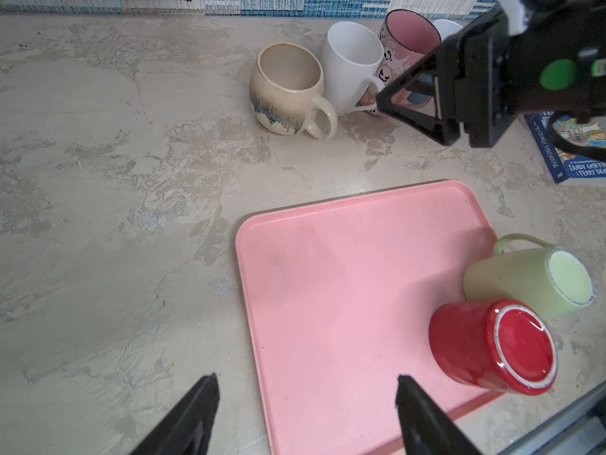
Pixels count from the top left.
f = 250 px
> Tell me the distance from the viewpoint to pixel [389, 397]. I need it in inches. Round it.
11 in.
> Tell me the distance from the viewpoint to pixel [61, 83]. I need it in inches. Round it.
14 in.
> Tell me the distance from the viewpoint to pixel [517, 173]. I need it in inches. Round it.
18 in.
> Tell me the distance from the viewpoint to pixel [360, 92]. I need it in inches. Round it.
15 in.
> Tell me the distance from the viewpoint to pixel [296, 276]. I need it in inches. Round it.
12 in.
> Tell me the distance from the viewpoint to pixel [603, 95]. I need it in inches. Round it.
5 in.
